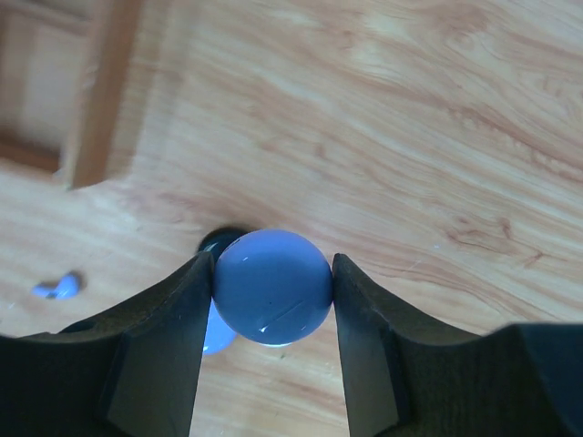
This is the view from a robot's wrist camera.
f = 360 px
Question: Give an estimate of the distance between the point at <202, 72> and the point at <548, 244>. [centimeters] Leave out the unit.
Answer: 29.7

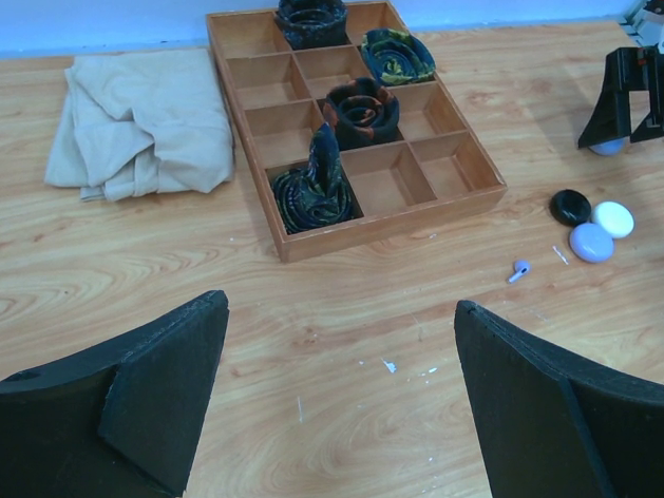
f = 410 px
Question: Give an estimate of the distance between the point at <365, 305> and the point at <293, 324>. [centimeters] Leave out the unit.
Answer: 7.5

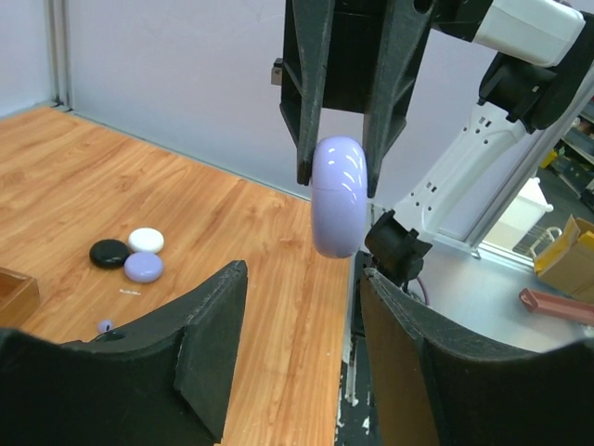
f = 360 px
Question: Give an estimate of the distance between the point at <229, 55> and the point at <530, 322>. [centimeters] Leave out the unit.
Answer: 80.5

